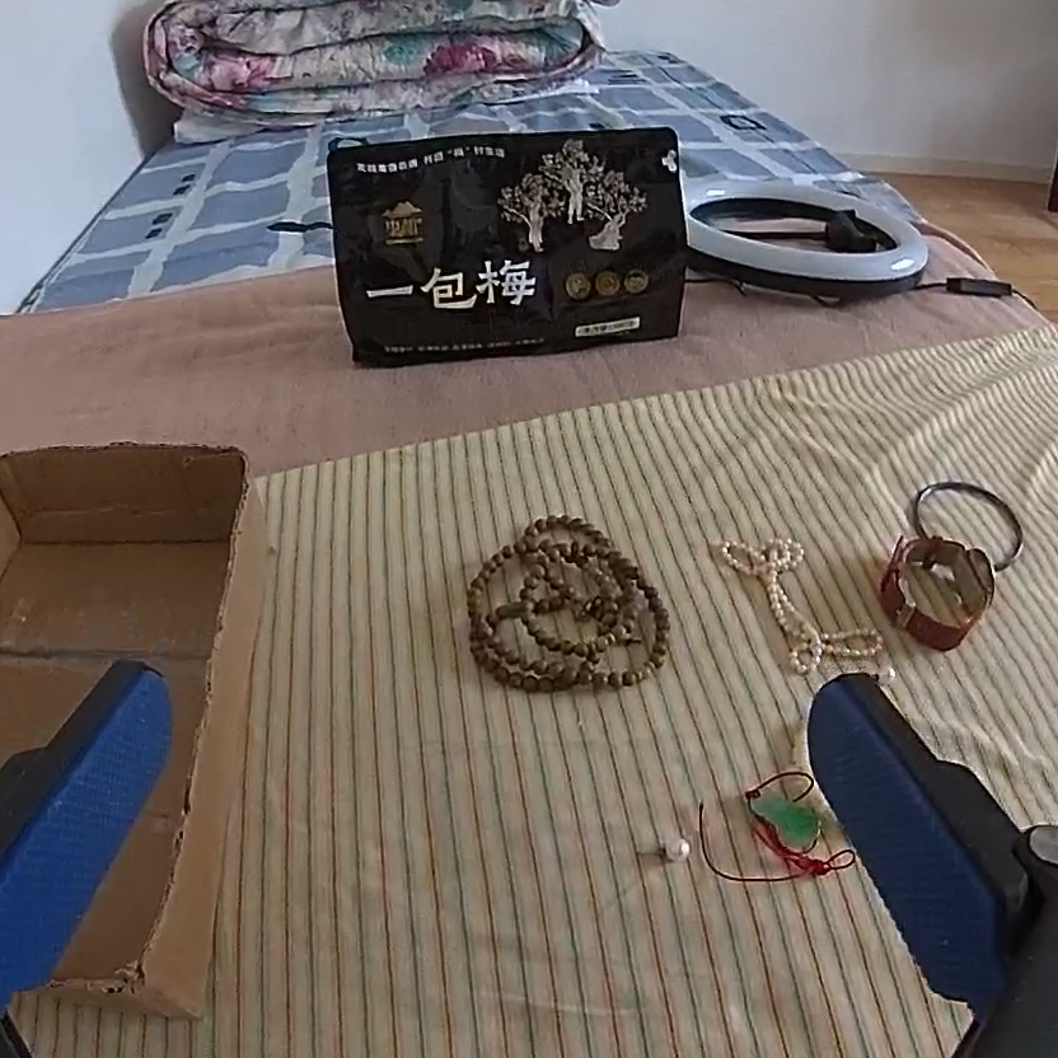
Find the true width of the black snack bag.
15.0 centimeters

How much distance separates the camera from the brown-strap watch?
34.7 centimeters

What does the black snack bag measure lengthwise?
23.9 centimeters

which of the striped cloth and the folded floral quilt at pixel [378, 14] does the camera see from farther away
the folded floral quilt

